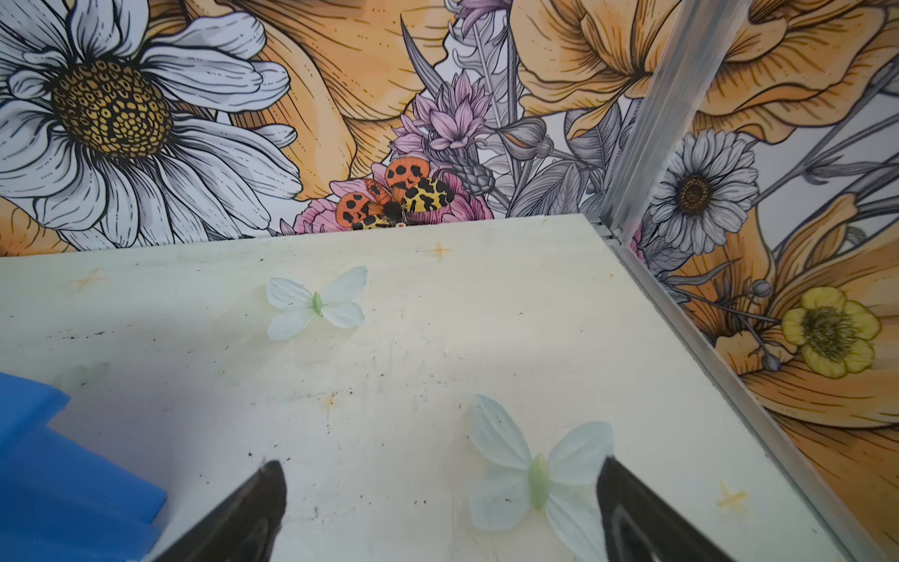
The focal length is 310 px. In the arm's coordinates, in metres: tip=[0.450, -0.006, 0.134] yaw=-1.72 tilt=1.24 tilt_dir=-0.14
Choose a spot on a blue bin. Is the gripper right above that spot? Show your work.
Blue bin: at (79, 510)
Where the gripper would land: (445, 544)
Gap right in the picture ≈ -0.172 m
Gap up in the picture ≈ 0.001 m
Picture right, in the arm's axes = (cos(yaw), sin(yaw)) = (cos(-1.72), sin(-1.72)) = (-0.149, -0.989)
Picture up, in the arm's axes = (-sin(yaw), cos(yaw)) = (0.989, -0.149)
Move = gap right · picture right + gap up · picture up = -0.172 · (-0.149, -0.989) + 0.001 · (0.989, -0.149) = (0.027, 0.170) m
New position = tip + move = (0.450, -0.006) + (0.027, 0.170) = (0.477, 0.164) m
Length of the move = √(0.027² + 0.170²) = 0.172 m
Lined up (within 0.02 m)? 0.172 ≥ 0.02, so no
